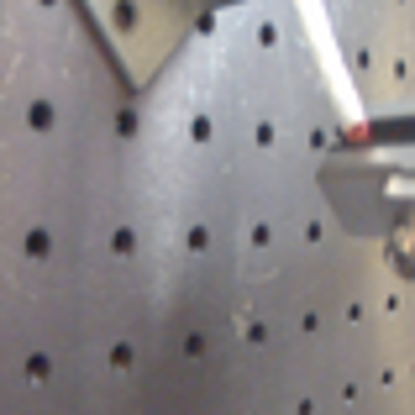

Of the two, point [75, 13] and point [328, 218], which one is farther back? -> point [328, 218]
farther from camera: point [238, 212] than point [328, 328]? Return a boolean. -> false
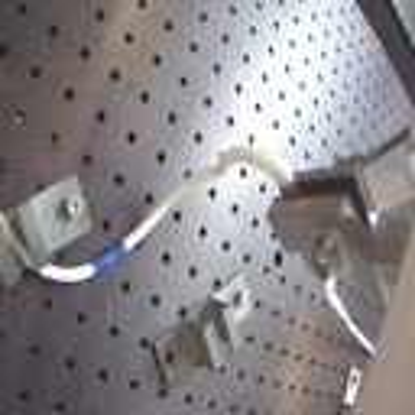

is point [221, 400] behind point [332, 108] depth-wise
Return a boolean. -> false
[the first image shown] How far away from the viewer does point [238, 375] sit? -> approximately 182 millimeters
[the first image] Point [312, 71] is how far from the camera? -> approximately 193 millimeters
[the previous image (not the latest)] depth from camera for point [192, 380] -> approximately 171 millimeters
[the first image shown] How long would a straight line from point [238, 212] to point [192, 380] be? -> approximately 43 millimeters
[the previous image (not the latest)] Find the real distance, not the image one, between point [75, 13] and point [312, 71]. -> approximately 89 millimeters
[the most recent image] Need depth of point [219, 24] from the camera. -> approximately 278 millimeters
